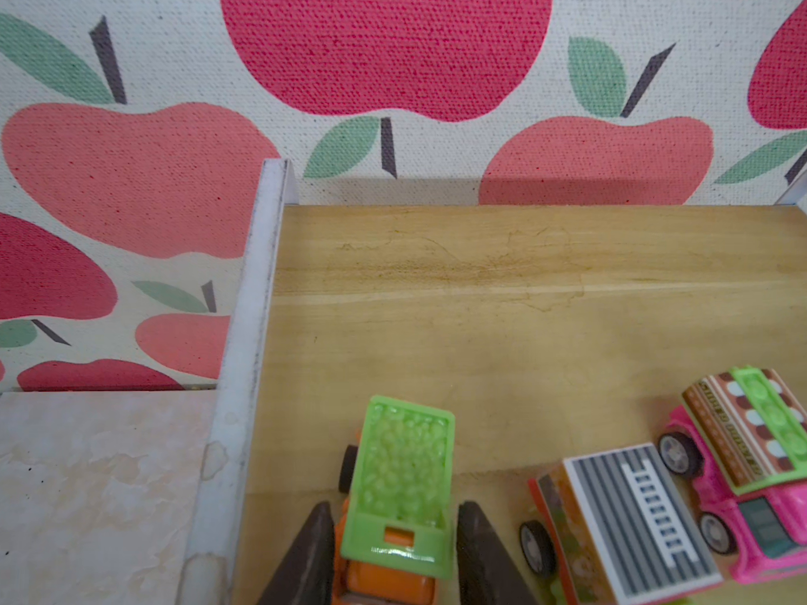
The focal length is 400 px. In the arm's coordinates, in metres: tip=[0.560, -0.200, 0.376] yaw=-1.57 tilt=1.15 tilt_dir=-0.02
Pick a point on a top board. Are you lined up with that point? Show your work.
Top board: at (512, 315)
Going straight down, the gripper lands at: (393, 521)
Gap right in the picture ≈ 0.052 m
Gap up in the picture ≈ 0.078 m
Picture right, in the arm's axes = (cos(yaw), sin(yaw)) = (cos(-1.57), sin(-1.57)) = (0.001, -1.000)
Picture up, in the arm's axes = (-sin(yaw), cos(yaw)) = (1.000, 0.001)
Move = gap right * picture right + gap up * picture up = 0.052 * (0.001, -1.000) + 0.078 * (1.000, 0.001) = (0.078, -0.052) m
Target = tip + move = (0.560, -0.200) + (0.078, -0.052) = (0.638, -0.252) m
Length of the move = sqrt(0.078^2 + (-0.052)^2) = 0.094 m
Lined up (within 0.02 m)? 0.094 >= 0.02, so no
